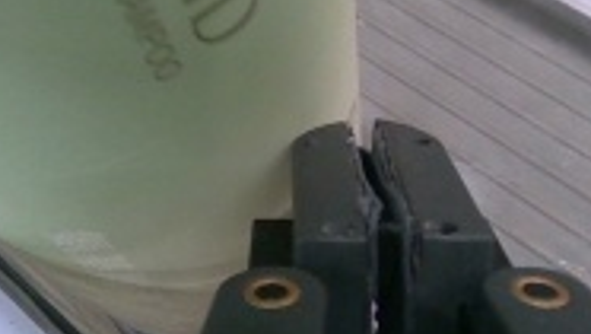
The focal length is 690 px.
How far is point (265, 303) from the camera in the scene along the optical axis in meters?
0.070

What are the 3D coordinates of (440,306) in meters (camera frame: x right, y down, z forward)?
(0.016, 0.016, 0.078)

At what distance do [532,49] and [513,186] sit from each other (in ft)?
0.141

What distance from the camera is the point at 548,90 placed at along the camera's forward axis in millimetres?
189

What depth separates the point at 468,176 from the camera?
182 millimetres

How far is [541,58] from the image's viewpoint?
19.4cm

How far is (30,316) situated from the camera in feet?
0.589

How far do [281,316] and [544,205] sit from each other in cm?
12.8

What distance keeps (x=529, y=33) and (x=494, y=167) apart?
44 mm

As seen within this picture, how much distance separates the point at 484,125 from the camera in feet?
0.614

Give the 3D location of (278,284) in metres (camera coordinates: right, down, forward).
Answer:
(-0.002, 0.012, 0.072)

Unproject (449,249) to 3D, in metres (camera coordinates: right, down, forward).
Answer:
(0.017, 0.009, 0.078)

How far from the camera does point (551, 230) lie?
174 millimetres

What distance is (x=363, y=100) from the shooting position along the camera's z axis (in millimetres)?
194

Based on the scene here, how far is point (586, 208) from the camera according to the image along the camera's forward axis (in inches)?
6.91
